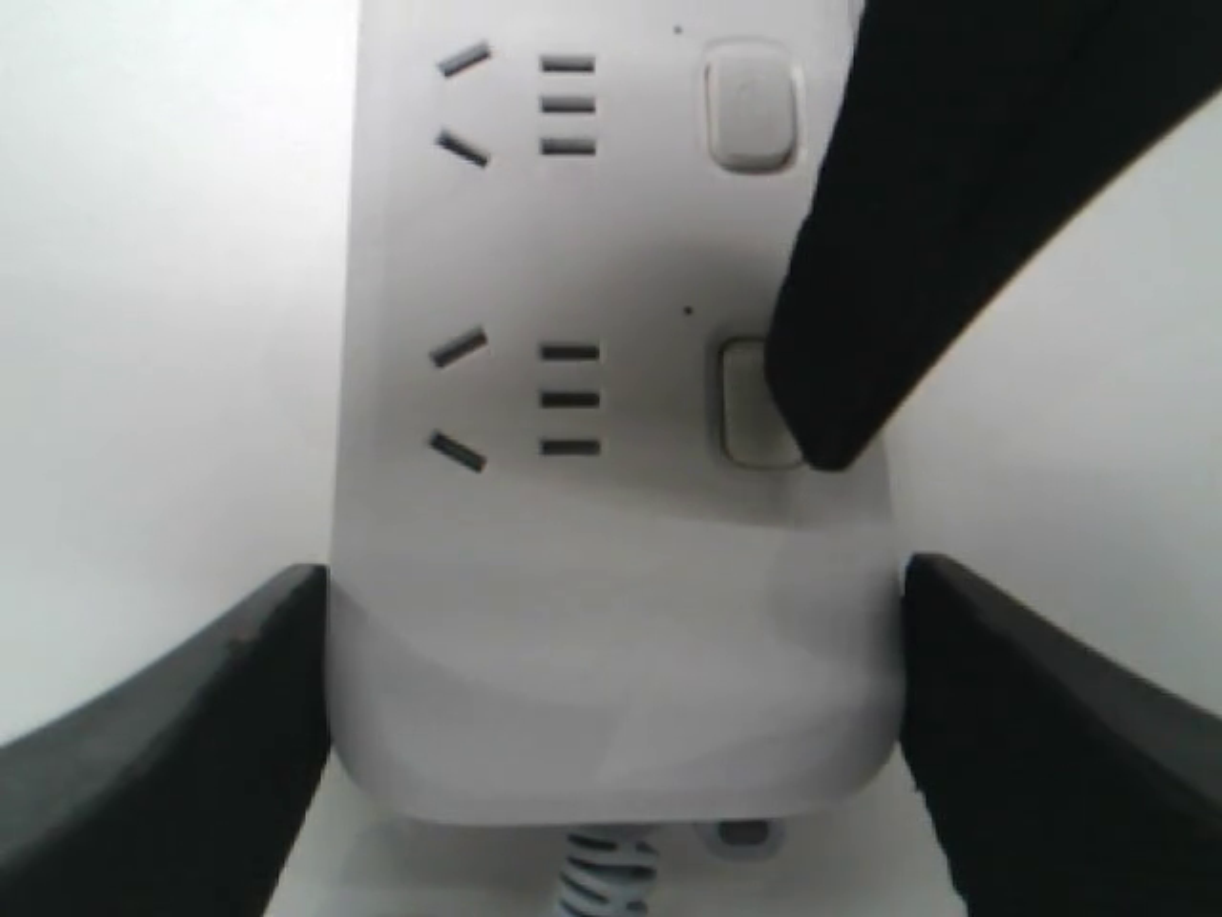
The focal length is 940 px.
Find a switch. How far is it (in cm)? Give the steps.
Pixel: (757, 440)
Opposite edges: (727, 347), (768, 468)
Size in the image = sqrt((768 - 727)^2 + (468 - 347)^2) = 128 px
True size: about 1.5 cm
Depth = focal length * true size / size in the image = 940 * 1.5 / 128 = 11.0 cm
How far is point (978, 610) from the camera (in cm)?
10.1
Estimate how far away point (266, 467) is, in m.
0.141
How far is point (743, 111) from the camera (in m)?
0.119
